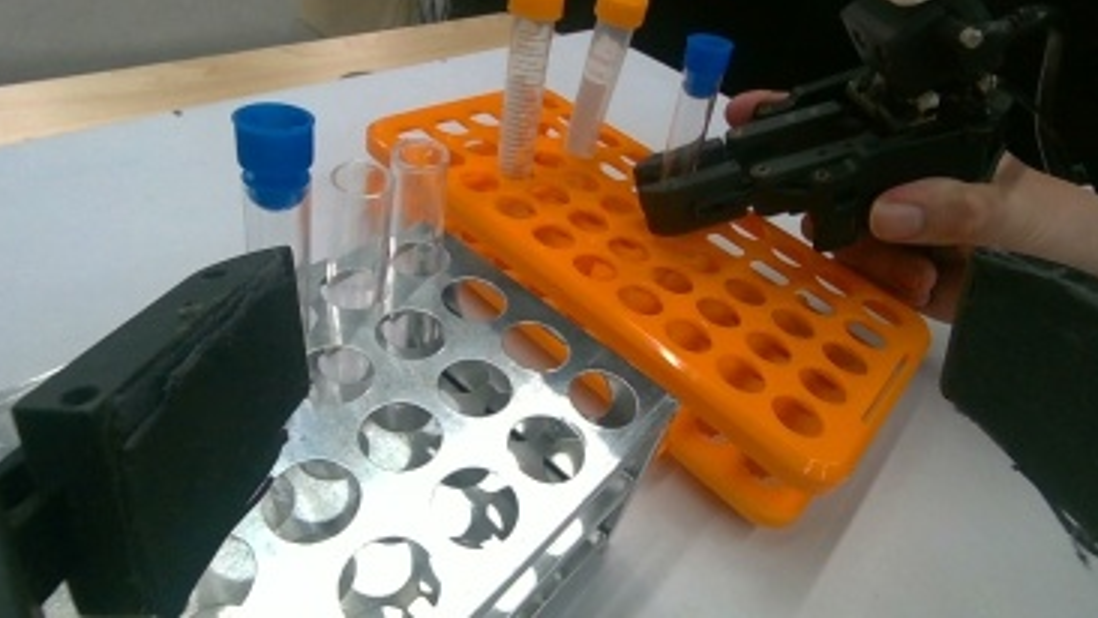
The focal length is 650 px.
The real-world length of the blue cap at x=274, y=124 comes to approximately 2cm.
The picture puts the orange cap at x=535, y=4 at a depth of 25cm.
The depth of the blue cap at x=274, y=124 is 14cm.
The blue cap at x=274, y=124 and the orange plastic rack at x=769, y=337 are 19cm apart.
